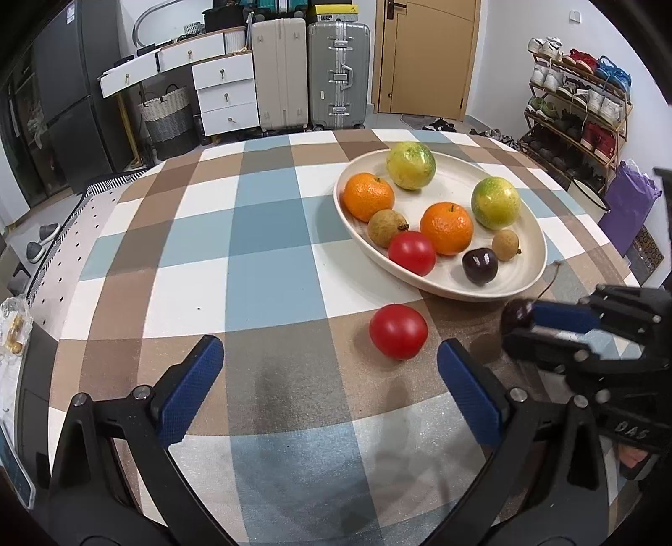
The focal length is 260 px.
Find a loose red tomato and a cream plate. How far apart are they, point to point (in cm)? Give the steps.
Loose red tomato: at (398, 332), depth ≈ 15.9 cm
Cream plate: at (529, 277), depth ≈ 20.3 cm
Offset in the image plane ≈ 16.0 cm
Depth offset = 20.3 − 15.9 = 4.4 cm
Total distance = √(offset in the image plane² + depth offset²) = √(16.0² + 4.4²) = 16.6 cm
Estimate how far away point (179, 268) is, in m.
0.23
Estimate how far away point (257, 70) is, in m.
1.27
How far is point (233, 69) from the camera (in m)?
1.23
